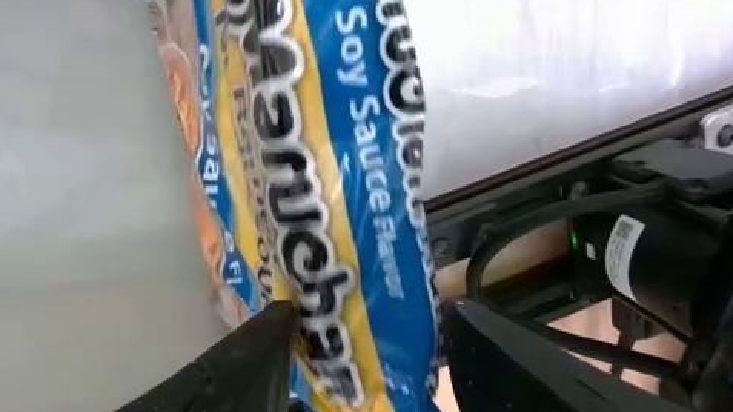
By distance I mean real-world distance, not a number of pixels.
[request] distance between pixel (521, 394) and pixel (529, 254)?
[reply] 16.7 cm.
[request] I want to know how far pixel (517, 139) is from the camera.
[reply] 23.0 cm.
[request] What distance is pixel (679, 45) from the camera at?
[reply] 24.1 cm.
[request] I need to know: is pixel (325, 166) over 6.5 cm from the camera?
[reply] Yes.
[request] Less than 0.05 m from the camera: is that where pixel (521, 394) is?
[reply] No.
